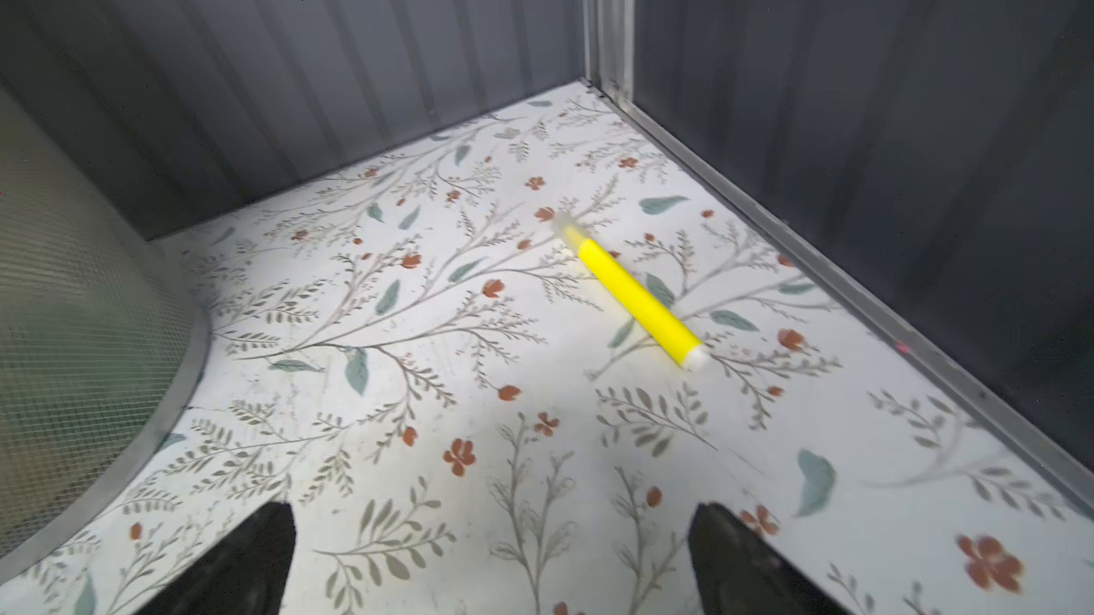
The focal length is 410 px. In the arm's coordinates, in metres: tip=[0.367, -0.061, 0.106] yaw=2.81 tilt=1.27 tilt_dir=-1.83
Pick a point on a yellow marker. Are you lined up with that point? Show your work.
Yellow marker: at (635, 295)
Where the gripper would land if it went straight down: (538, 610)
Gap right in the image ≈ 0.068 m
Gap up in the image ≈ 0.129 m
Image right, in the arm's axes = (cos(yaw), sin(yaw)) = (cos(2.81), sin(2.81)) = (-0.946, 0.326)
Image up, in the arm's axes = (-sin(yaw), cos(yaw)) = (-0.326, -0.946)
Move = gap right · image right + gap up · image up = 0.068 · (-0.946, 0.326) + 0.129 · (-0.326, -0.946) = (-0.106, -0.100) m
Goal = tip + move = (0.367, -0.061) + (-0.106, -0.100) = (0.261, -0.161) m
Length of the move = √((-0.106)² + (-0.100)²) = 0.146 m
Lined up (within 0.02 m)? 0.146 ≥ 0.02, so no
